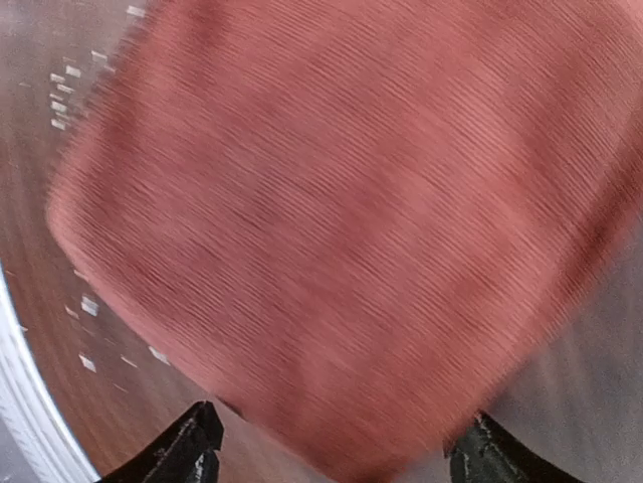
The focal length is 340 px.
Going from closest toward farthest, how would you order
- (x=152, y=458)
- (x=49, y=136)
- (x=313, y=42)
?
1. (x=152, y=458)
2. (x=313, y=42)
3. (x=49, y=136)

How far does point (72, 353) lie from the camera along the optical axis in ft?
0.426

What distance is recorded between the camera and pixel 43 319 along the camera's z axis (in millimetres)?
133

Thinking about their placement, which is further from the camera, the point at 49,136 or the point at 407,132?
the point at 49,136

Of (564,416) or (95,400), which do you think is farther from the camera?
(95,400)

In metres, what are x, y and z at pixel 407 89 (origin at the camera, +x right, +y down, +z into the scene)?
(0.020, -0.037, 0.078)

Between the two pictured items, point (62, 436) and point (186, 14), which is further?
point (62, 436)

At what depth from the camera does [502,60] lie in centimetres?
7.1

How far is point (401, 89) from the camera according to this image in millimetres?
78

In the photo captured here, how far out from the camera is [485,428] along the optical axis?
0.229ft

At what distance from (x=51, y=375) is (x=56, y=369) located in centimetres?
1.1

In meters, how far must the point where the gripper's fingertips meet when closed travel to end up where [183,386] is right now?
0.060

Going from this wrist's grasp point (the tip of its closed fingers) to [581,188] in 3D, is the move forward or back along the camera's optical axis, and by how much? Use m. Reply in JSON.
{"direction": "back", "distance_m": 0.020}

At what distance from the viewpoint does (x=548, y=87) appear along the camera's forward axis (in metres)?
0.070

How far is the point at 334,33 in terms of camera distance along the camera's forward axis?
3.06 inches

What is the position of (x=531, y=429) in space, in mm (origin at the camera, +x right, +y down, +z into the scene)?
(69, 64, 88)

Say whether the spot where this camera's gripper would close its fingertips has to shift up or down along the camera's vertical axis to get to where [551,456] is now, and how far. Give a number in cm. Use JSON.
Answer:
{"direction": "down", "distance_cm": 2.4}

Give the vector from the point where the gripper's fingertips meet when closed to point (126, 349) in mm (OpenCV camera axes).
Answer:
(-84, -9, 26)

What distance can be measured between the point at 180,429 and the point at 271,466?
0.057 metres

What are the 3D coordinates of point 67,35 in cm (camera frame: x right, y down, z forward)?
(-12.0, -9.4, 10.6)

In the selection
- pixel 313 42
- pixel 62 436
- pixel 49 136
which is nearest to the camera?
pixel 313 42

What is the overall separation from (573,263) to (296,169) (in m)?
0.080

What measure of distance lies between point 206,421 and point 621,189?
0.451ft

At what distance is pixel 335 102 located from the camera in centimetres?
8.1

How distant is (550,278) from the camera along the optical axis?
0.078 metres

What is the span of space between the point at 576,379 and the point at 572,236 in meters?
0.048

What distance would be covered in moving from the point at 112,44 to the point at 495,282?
0.157 metres
